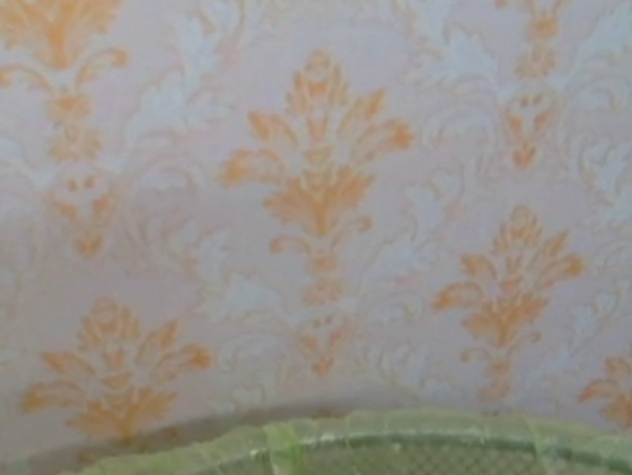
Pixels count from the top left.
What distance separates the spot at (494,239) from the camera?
It's 27.2 centimetres away.

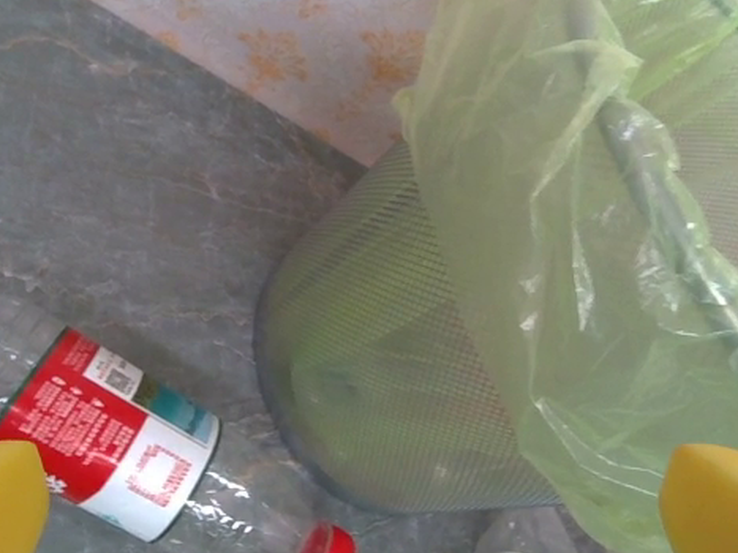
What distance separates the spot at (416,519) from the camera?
It's 42.7 centimetres away.

